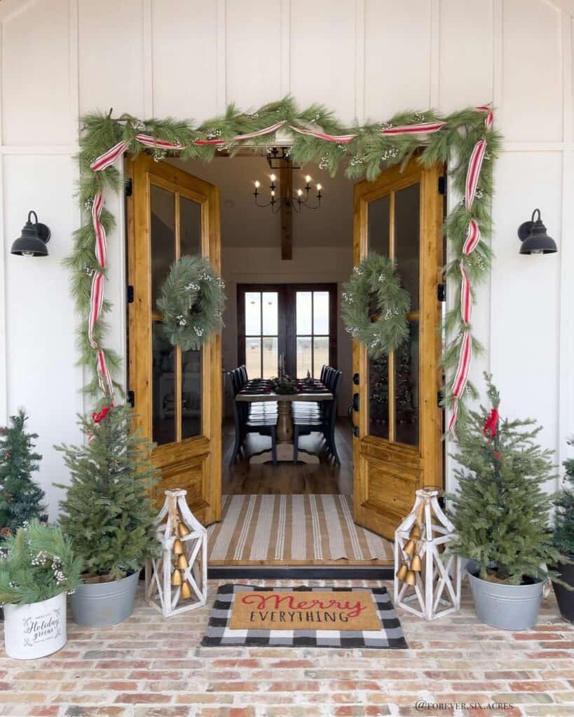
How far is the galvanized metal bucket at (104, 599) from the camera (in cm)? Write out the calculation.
Opposite edges: (70, 608), (135, 594)
True size ~ 33.5 cm
Size in the image = sqrt((135 - 70)**2 + (608 - 594)**2) = 66 px
Focal length ~ 510 px
Depth = focal length * true size / size in the image = 510 * 33.5 / 66 = 258.9 cm
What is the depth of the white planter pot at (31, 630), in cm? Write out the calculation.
Opposite edges: (65, 593), (8, 656)
True size ~ 38.3 cm
Size in the image = sqrt((65 - 8)**2 + (656 - 593)**2) = 85 px
Depth = focal length * true size / size in the image = 510 * 38.3 / 85 = 229.8 cm
